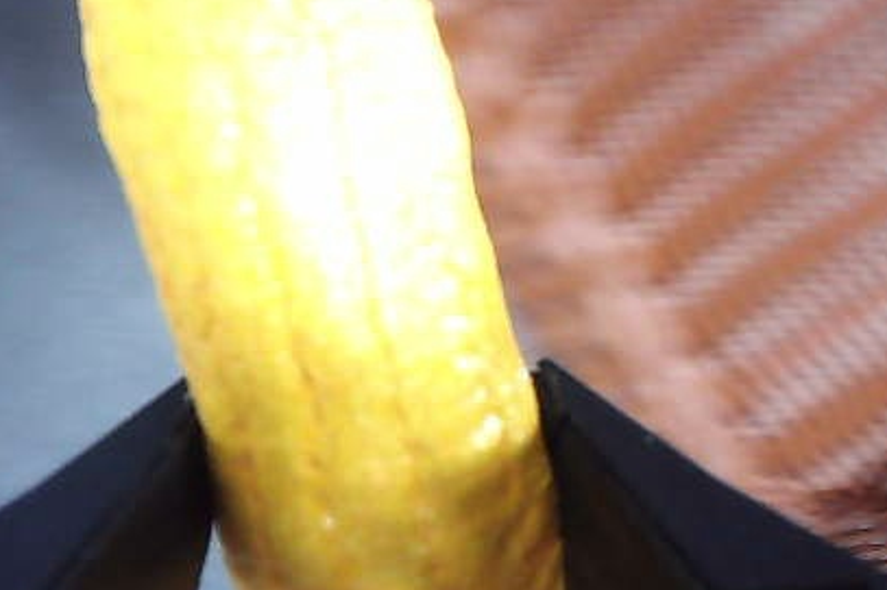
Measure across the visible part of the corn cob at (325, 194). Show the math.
Actual size: about 4.4 cm
Edge pixels: (144, 248), (468, 153)
Size in pixels = sqrt((468 - 144)^2 + (248 - 153)^2) = 338 px
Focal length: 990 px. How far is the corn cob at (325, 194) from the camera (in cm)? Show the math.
Distance from the camera = focal length * actual size / size in pixels = 990 * 4.4 / 338 = 12.9 cm
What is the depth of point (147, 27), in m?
0.120
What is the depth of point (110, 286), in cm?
35.7
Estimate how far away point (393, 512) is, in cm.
12.9
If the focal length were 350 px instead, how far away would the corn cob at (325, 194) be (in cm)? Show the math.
Distance from the camera = focal length * actual size / size in pixels = 350 * 4.4 / 338 = 4.6 cm
